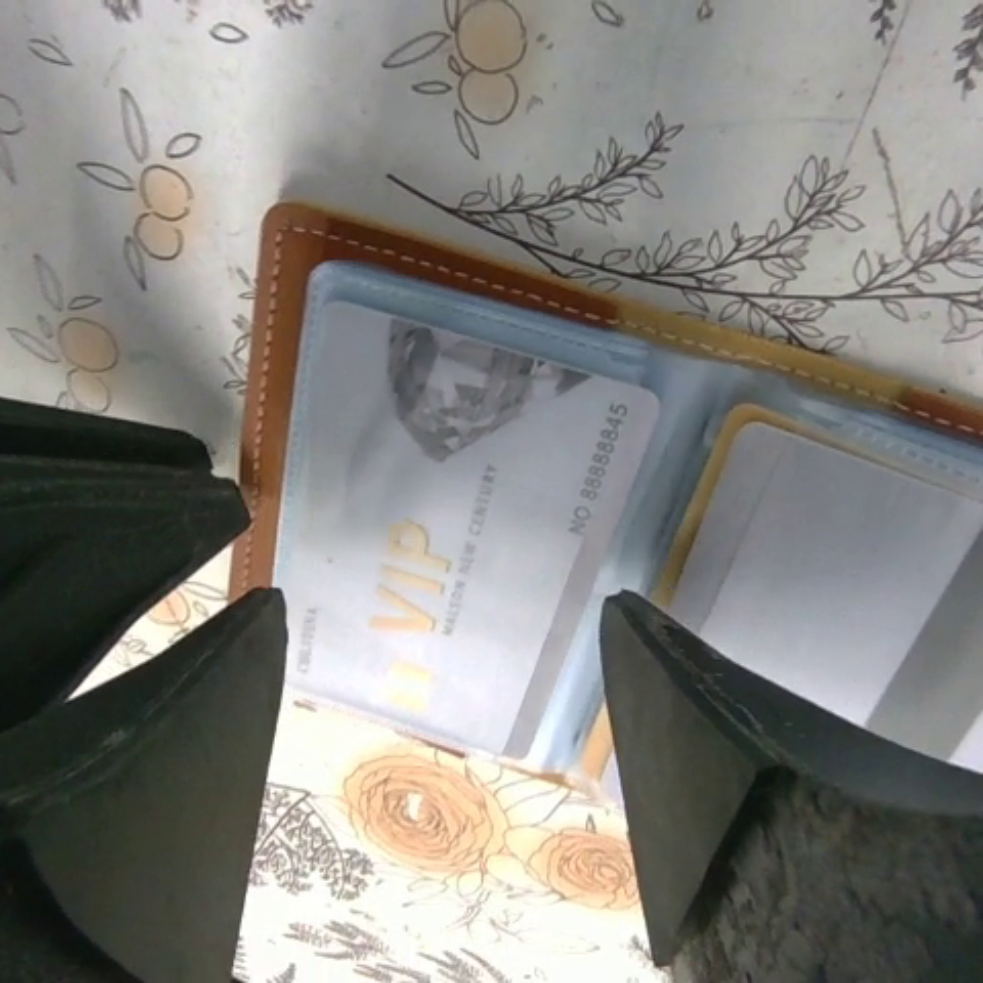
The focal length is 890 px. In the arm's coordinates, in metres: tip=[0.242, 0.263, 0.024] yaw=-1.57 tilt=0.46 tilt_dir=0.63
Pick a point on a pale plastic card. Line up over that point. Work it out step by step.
Pale plastic card: pixel (469, 543)
Spot straight below the gripper: (458, 577)
Gap right in the image ≈ 0.002 m
Gap up in the image ≈ 0.008 m
Image right, in the arm's axes = (cos(yaw), sin(yaw)) = (cos(-1.57), sin(-1.57)) = (0.001, -1.000)
Image up, in the arm's axes = (-sin(yaw), cos(yaw)) = (1.000, 0.001)
Move = gap right × image right + gap up × image up = 0.002 × (0.001, -1.000) + 0.008 × (1.000, 0.001) = (0.008, -0.002) m
New position = tip + move = (0.242, 0.263) + (0.008, -0.002) = (0.250, 0.261) m
Distance to move = √(0.008² + (-0.002)²) = 0.008 m
Lined up before the move (within 0.02 m)? 0.008 < 0.02, so yes
